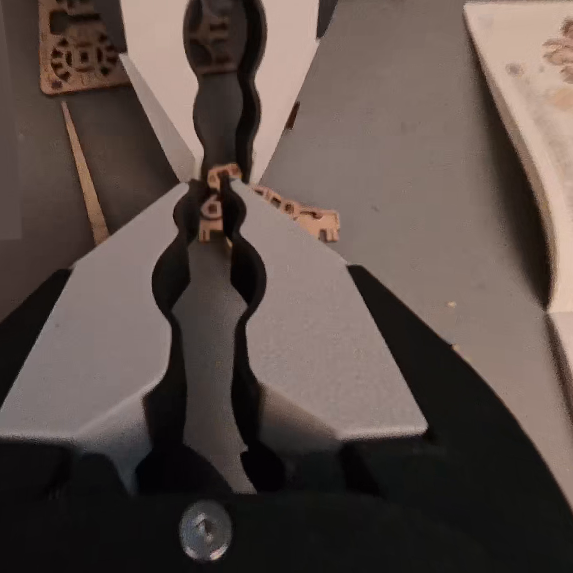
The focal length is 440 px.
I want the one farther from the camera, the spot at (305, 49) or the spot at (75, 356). the spot at (305, 49)
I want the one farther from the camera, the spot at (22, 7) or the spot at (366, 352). the spot at (22, 7)
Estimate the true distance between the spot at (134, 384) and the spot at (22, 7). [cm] 21.4 centimetres
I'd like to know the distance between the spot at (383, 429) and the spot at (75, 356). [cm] 5.0 centimetres
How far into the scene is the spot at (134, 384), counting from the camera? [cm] 7.1 centimetres
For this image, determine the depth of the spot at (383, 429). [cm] 7.2 centimetres
